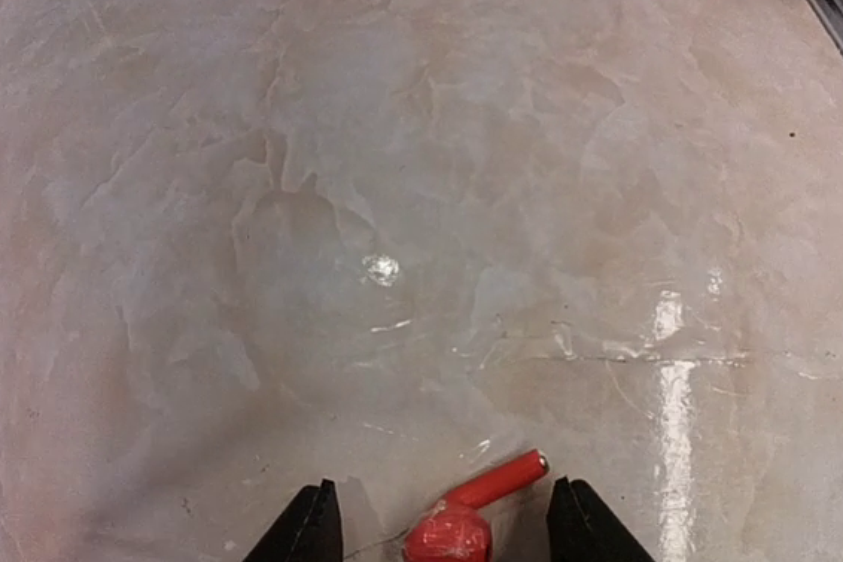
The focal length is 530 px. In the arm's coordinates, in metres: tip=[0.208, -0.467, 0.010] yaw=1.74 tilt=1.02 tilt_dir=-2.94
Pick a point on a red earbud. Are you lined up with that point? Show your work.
Red earbud: at (474, 522)
Going straight down, the gripper lands at: (444, 507)
Gap right in the picture: about 0.006 m
Gap up in the picture: about -0.004 m
Picture right, in the arm's axes = (cos(yaw), sin(yaw)) = (cos(1.74), sin(1.74)) = (-0.168, 0.986)
Picture up, in the arm's axes = (-sin(yaw), cos(yaw)) = (-0.986, -0.168)
Move = gap right * picture right + gap up * picture up = 0.006 * (-0.168, 0.986) + (-0.004) * (-0.986, -0.168) = (0.003, 0.007) m
Target = tip + move = (0.208, -0.467) + (0.003, 0.007) = (0.211, -0.460) m
Length of the move = sqrt(0.003^2 + 0.007^2) = 0.008 m
Lined up (within 0.02 m)? 0.008 < 0.02, so yes
